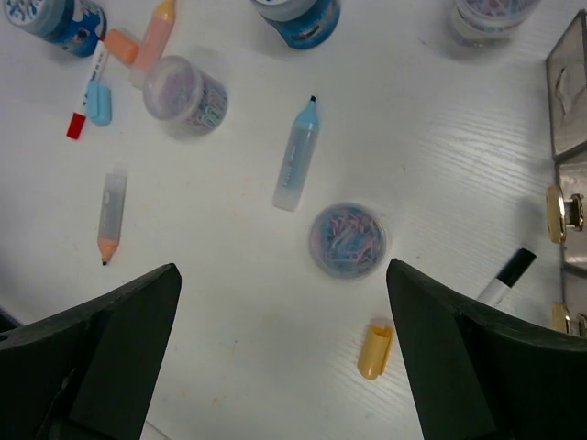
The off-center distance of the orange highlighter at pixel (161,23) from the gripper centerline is 131 millimetres left.
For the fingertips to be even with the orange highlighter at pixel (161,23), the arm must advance 315 millimetres.
